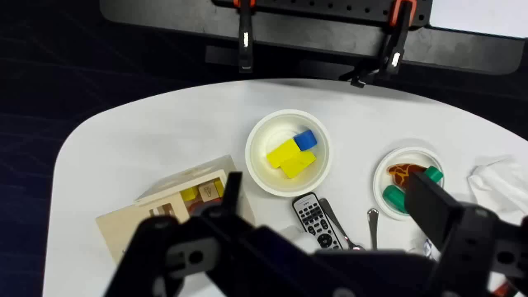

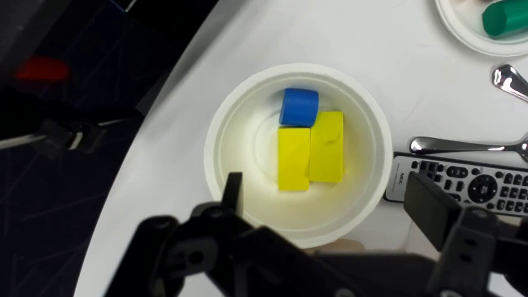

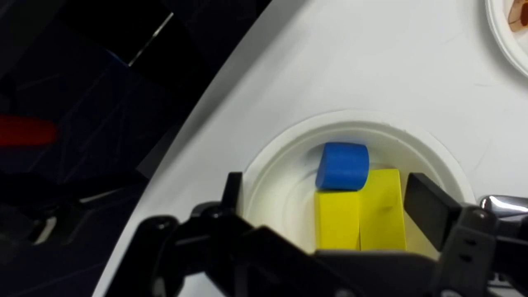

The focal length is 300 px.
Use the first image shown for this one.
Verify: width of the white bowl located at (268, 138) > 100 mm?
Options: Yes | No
Yes

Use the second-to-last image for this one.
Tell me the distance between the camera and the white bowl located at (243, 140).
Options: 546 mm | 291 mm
291 mm

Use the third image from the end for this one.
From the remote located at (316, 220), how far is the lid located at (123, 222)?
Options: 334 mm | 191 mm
334 mm

